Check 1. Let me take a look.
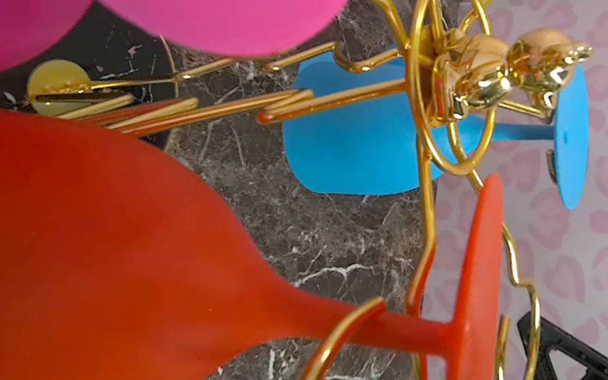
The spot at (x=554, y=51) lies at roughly 13.8cm from the camera.
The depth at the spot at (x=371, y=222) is 64.2cm.
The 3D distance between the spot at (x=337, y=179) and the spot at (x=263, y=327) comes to 19.1cm.
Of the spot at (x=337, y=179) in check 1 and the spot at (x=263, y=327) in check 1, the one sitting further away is the spot at (x=337, y=179) in check 1.
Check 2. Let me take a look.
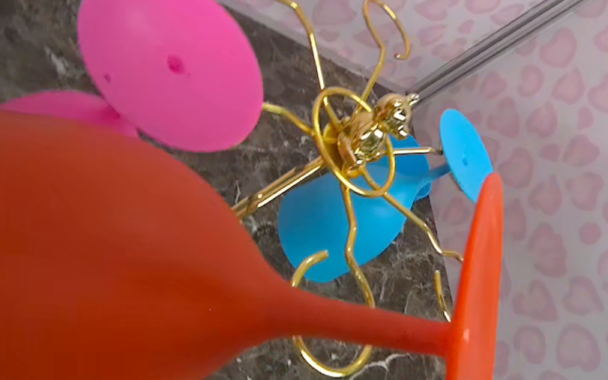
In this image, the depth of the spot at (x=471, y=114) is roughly 95.5cm.
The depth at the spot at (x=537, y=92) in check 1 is 14.8cm.
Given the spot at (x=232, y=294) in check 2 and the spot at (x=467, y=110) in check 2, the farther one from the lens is the spot at (x=467, y=110) in check 2.
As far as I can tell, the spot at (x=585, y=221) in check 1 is 68.4cm from the camera.
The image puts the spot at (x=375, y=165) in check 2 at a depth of 32.2cm.
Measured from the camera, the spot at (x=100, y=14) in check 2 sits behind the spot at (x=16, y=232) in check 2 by 6.9cm.
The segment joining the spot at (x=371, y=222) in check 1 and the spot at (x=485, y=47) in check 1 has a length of 49.6cm.
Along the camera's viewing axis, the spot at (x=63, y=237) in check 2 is 13.5cm out.
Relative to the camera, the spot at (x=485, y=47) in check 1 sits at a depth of 15.4cm.
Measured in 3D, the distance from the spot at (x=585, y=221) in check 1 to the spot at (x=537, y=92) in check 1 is 64.1cm.
